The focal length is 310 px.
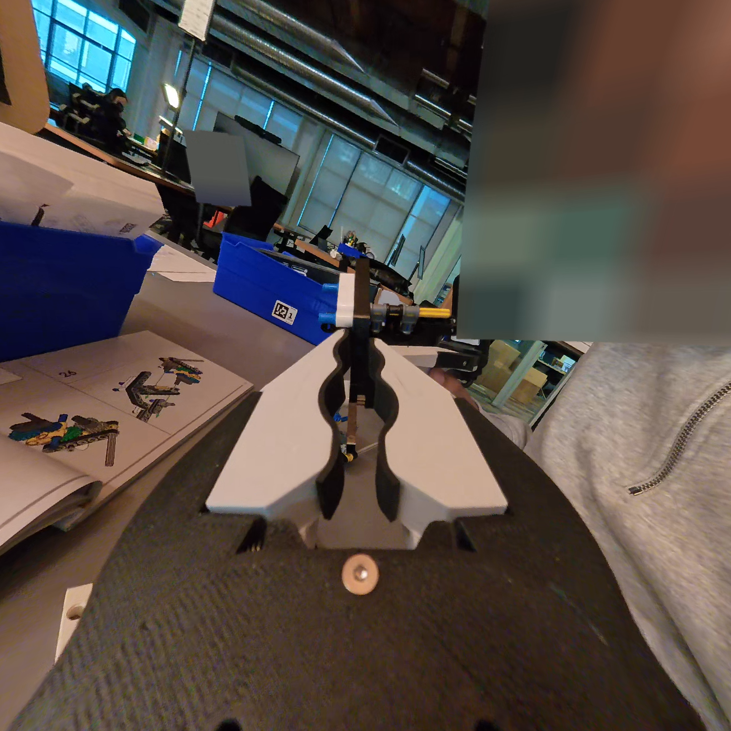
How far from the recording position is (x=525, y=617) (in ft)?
0.149

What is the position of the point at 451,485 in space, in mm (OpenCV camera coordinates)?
(19, 27, 68)

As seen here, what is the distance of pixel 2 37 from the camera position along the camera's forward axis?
0.893 ft

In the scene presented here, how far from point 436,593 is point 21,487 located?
0.572 ft

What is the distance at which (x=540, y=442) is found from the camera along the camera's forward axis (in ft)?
1.020

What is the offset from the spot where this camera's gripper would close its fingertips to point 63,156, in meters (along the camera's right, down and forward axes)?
(-0.185, -0.114, 0.036)

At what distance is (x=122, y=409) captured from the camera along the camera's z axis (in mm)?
220

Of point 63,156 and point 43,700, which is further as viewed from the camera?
point 63,156

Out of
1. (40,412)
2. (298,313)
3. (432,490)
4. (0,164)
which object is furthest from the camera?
(298,313)

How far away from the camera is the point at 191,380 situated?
288 millimetres

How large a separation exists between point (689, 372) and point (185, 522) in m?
0.293

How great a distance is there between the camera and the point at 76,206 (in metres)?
0.193

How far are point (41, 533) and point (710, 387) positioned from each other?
14.57 inches

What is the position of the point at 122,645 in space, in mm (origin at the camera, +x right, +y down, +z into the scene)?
(-34, 39, 43)

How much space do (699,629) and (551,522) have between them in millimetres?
167

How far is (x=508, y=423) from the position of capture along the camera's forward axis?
35.8 cm

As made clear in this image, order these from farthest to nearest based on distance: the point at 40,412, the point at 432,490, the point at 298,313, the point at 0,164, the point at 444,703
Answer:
the point at 298,313 > the point at 40,412 > the point at 0,164 > the point at 432,490 > the point at 444,703

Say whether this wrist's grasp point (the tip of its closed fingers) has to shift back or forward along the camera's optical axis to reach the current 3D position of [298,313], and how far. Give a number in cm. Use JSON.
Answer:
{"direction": "forward", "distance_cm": 37.8}

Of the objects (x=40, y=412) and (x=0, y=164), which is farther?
(x=40, y=412)

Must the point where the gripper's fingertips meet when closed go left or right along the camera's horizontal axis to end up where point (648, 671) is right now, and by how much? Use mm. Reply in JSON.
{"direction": "right", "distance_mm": 40}

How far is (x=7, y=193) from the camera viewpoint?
15.8 centimetres

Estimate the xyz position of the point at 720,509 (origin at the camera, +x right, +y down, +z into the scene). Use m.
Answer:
(0.185, 0.076, 0.160)

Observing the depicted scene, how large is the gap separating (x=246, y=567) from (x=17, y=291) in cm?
25.3

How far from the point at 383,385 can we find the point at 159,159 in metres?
4.219

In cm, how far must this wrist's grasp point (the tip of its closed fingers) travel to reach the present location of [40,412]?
20.7

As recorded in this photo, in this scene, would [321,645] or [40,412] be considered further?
[40,412]

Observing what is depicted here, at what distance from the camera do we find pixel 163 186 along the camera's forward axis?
2180 mm
